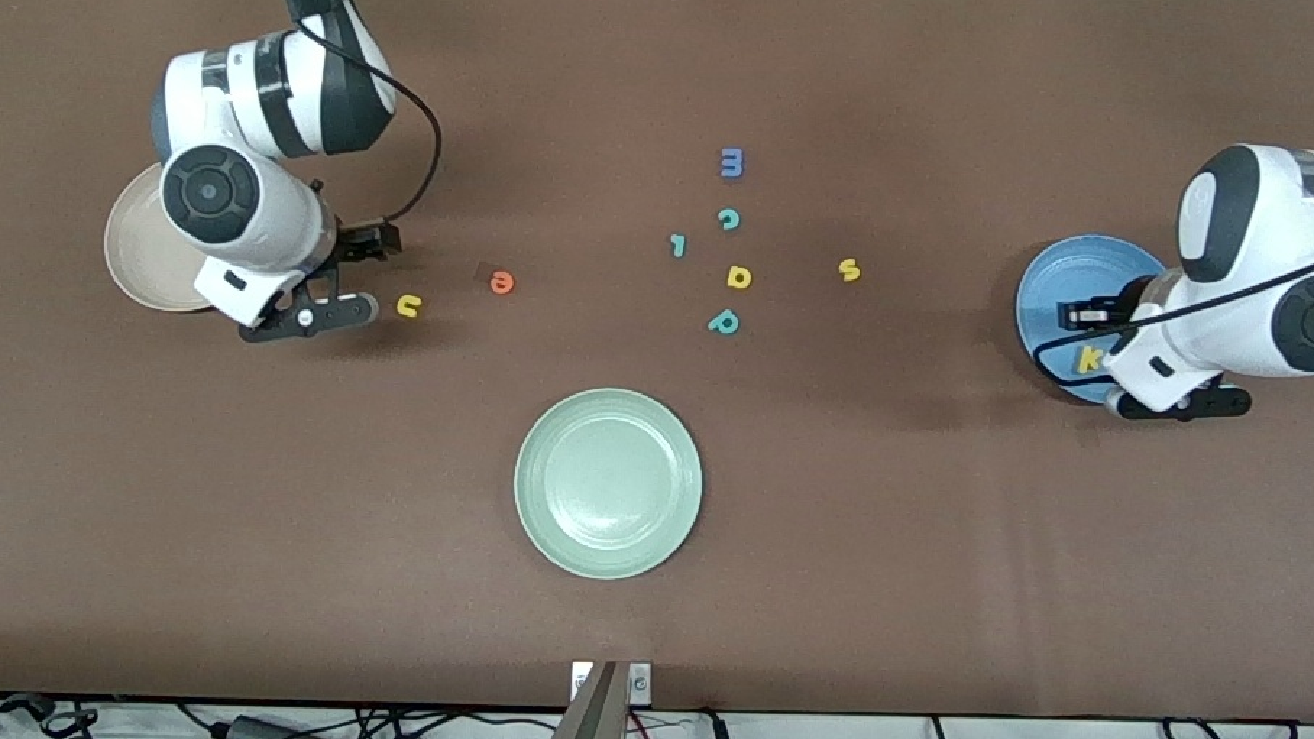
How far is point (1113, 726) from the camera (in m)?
0.959
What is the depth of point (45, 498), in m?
1.026
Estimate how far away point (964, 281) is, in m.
1.102
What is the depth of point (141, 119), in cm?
117.4
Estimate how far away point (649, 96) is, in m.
1.186
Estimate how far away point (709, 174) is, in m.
1.153
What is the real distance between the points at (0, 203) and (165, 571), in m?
0.499
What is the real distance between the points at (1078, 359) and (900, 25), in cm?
46.8
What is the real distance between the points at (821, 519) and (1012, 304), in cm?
33.5
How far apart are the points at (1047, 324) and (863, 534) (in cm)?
32.5
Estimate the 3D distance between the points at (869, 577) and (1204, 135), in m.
0.692
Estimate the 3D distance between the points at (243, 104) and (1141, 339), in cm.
75.6
